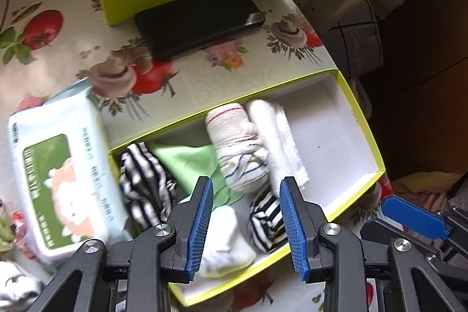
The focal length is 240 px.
Between the black phone and the white sock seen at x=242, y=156, the tinier object in reality is the white sock.
The shallow yellow-rimmed box seen at x=335, y=143, compared to the black phone, appears on the right side in the image.
The horizontal direction the black phone must move in the image to reach the white towel seen at x=268, y=116 is right.
In this photo, the way the green cloth seen at x=188, y=163 must go, left or right, to reach the white towel seen at x=268, y=116 is right.
The side of the image the shallow yellow-rimmed box seen at x=335, y=143 must move toward to reach the white sock is the left.
the depth move for the shallow yellow-rimmed box seen at x=335, y=143 to reach the white sock, relative to the camera, is closer
Vertical direction in the photo, the green cloth seen at x=188, y=163 to the black phone: up.
